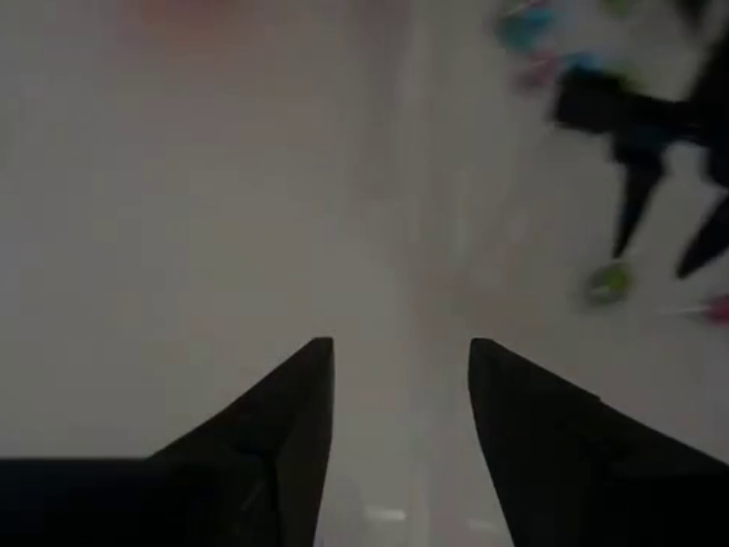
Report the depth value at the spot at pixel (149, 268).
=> 34.6 centimetres
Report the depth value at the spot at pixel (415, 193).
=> 41.0 centimetres
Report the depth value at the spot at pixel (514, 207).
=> 42.1 centimetres
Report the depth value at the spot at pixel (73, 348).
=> 31.5 centimetres
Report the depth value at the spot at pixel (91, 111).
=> 39.4 centimetres
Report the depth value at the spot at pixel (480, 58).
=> 49.2 centimetres
